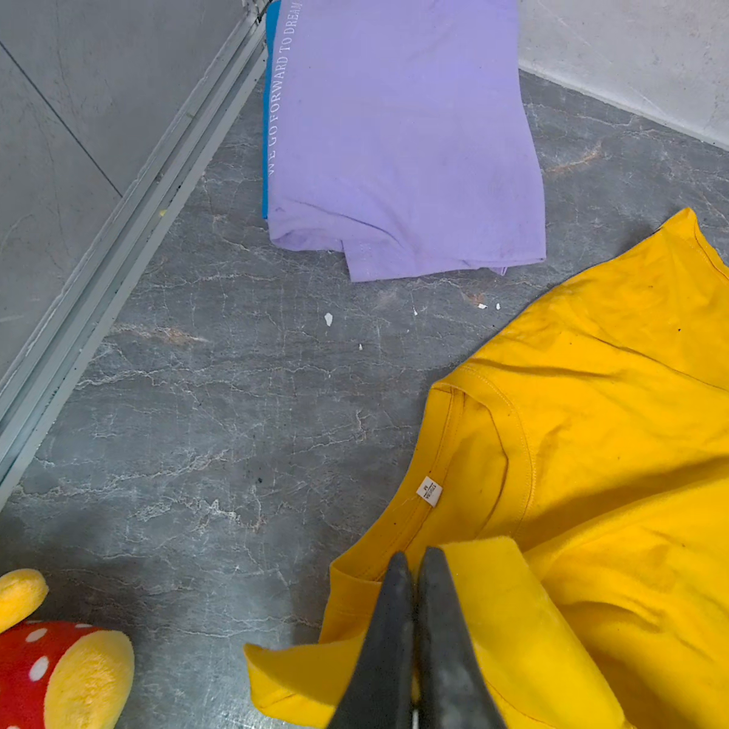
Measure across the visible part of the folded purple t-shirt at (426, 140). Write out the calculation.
Actual span ≈ 22.1 cm
Opposite edges: (264, 140), (533, 140)
Span in pixels = 533 - 264 = 269 px
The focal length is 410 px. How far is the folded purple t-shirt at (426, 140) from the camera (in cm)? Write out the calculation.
Distance from the camera = focal length × actual span / span in pixels = 410 × 22.1 / 269 = 33.7 cm
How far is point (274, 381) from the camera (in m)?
0.310
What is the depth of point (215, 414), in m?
0.298
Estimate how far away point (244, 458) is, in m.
0.291
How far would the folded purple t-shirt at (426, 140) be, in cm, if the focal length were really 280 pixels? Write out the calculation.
Distance from the camera = focal length × actual span / span in pixels = 280 × 22.1 / 269 = 23.0 cm
